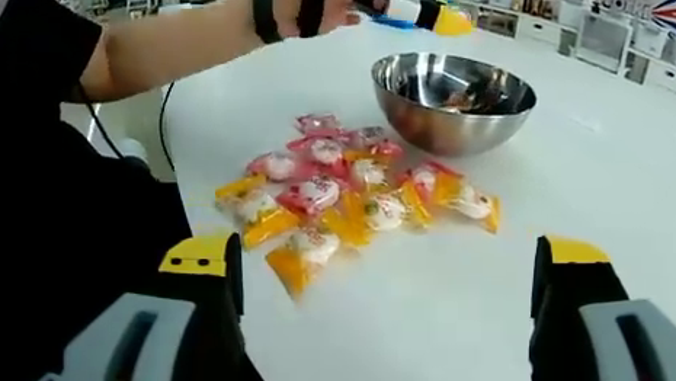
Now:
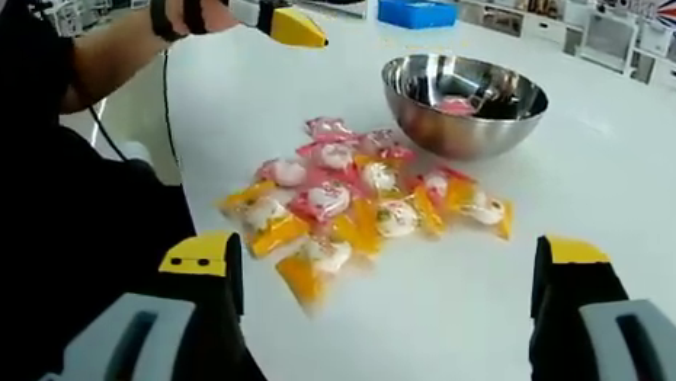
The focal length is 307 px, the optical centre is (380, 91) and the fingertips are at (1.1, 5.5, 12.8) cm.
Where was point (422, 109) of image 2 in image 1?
[412, 106]
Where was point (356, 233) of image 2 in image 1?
[344, 225]
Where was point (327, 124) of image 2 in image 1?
[318, 120]
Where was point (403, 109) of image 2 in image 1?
[393, 106]
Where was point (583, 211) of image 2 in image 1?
[573, 207]
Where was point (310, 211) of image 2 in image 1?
[300, 204]
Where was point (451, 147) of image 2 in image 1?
[440, 143]
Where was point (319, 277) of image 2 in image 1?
[307, 267]
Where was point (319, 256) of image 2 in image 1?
[307, 247]
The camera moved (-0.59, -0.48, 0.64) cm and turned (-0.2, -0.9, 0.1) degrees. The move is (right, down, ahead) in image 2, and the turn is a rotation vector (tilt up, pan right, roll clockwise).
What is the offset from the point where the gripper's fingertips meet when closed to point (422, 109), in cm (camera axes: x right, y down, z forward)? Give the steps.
In image 1: (412, 106)
Lens distortion: small
With the camera's turn undone = (412, 106) rotated by (0.2, 0.9, -0.1) degrees = (417, 105)
Parallax in x = 417 − 422 = -5 px, too small to triangulate
Depth ≈ 28.2 cm
Right of the camera = (x − centre x) × depth ÷ focal length = (422 − 380) × 28.2 ÷ 307 = 3.9 cm
Down from the camera = (y − centre y) × depth ÷ focal length = (109 − 91) × 28.2 ÷ 307 = 1.7 cm
Offset = (right, down, depth) − fingertips = (3.9, 1.7, 28.2) − (1.1, 5.5, 12.8) = (2.8, -3.8, 15.4) cm
Between the fingers? no
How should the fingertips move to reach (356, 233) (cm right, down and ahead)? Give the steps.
In image 1: (344, 225)
Lens distortion: small
With the camera's turn undone = (344, 225) rotated by (0.2, 0.9, -0.1) degrees = (349, 224)
Parallax in y = 224 − 233 = -9 px, too small to triangulate
Depth ≈ 22.7 cm
Right of the camera ≈ -1.9 cm
Down from the camera ≈ 11.4 cm
Offset = (right, down, depth) − fingertips = (-1.9, 11.4, 22.7) − (1.1, 5.5, 12.8) = (-3.0, 5.9, 9.9) cm
Between the fingers? no
